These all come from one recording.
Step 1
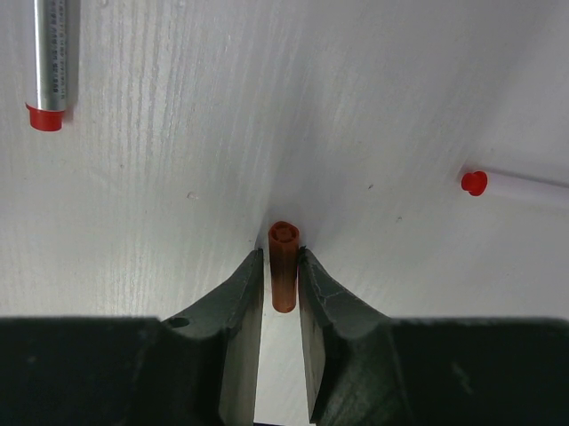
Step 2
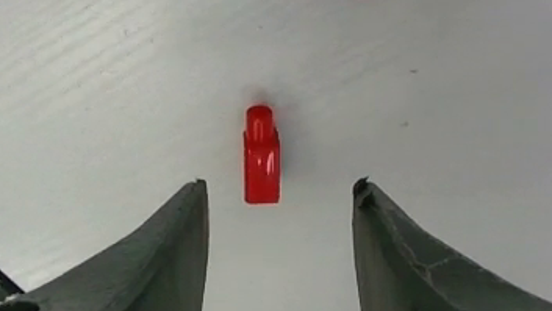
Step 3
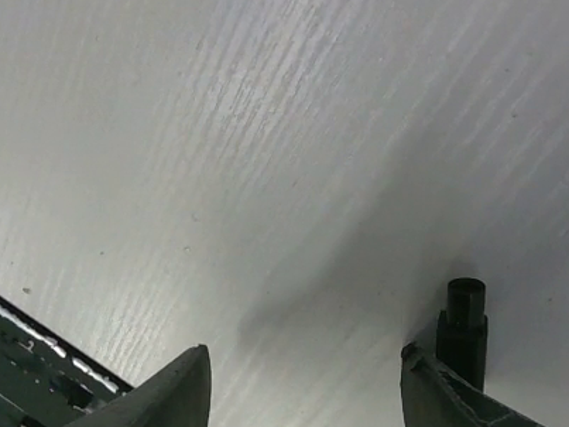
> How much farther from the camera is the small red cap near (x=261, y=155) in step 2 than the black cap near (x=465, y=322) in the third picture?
0.070 m
